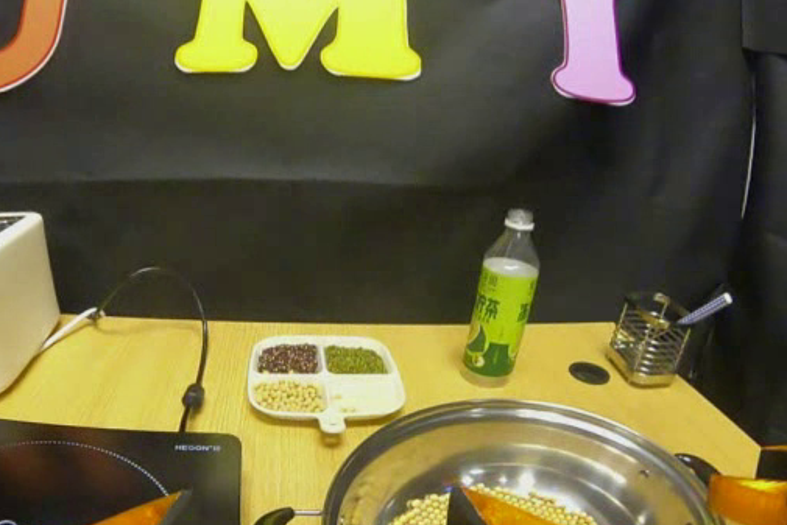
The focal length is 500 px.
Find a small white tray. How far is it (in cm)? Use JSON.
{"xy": [365, 394], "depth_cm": 47.2}
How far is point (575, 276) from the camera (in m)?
0.749
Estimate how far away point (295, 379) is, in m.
0.490
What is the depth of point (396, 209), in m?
0.695
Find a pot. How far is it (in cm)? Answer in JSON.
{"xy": [518, 444], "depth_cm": 33.4}
